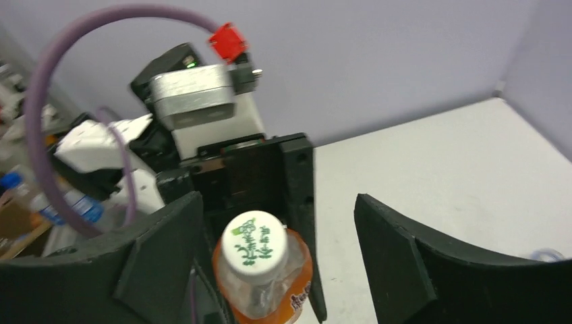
State the lateral offset of the white cap with respect to the gripper tips. Roughly is fine. Say it as you would aloud. left by one centimetre
Give the distance from the end effector fingertips to the short bottle near (261,256). Roughly is fine. Say it as you would aloud. three centimetres
